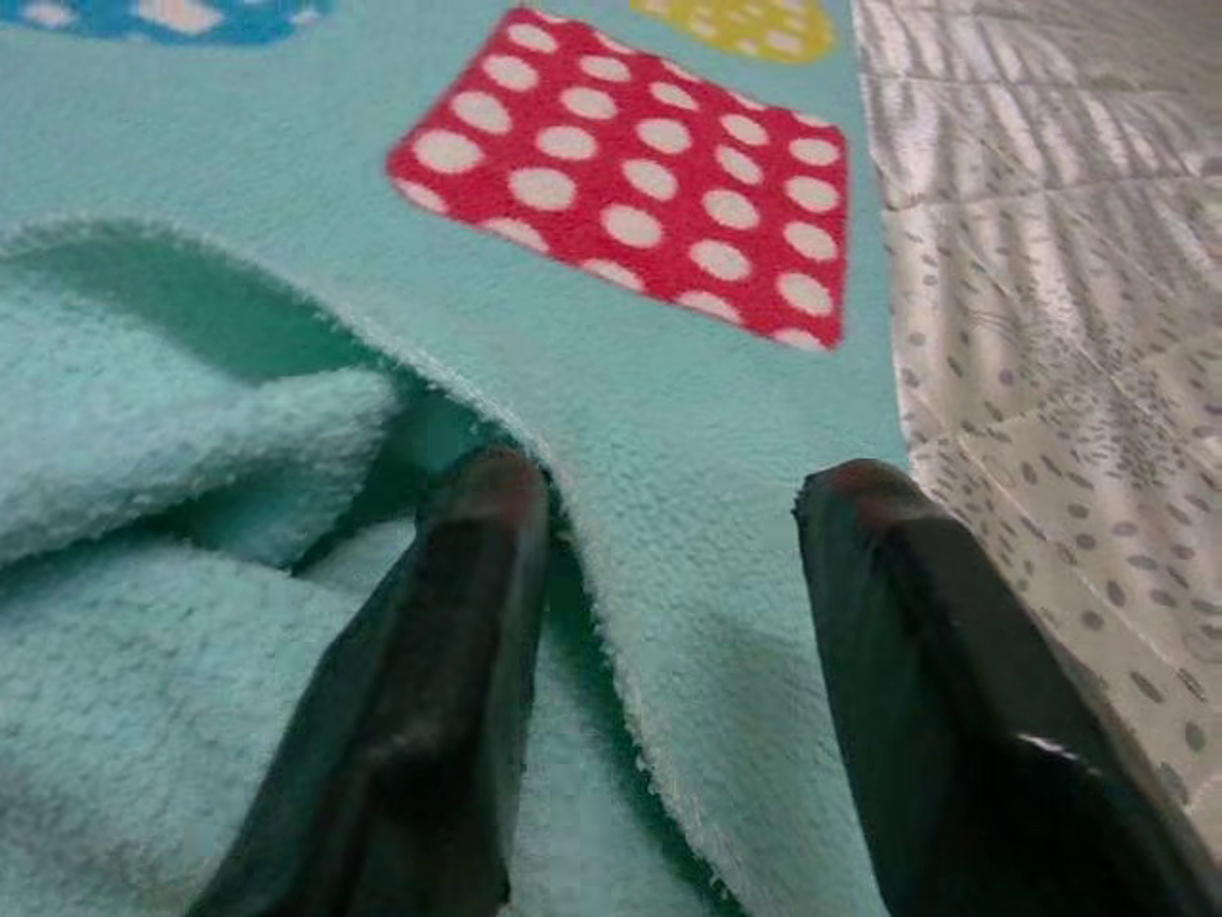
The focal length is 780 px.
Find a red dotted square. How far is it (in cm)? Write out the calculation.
Pixel: (631, 193)
Edge pixels: (446, 93), (846, 251)
Size in pixels = √((846 - 446)² + (251 - 93)²) = 430 px
True size ≈ 13.5 cm
Distance from the camera = focal length · true size / size in pixels = 780 · 13.5 / 430 = 24.5 cm
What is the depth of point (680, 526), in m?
0.126
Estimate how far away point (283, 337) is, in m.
0.101
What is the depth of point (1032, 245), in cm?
31.4
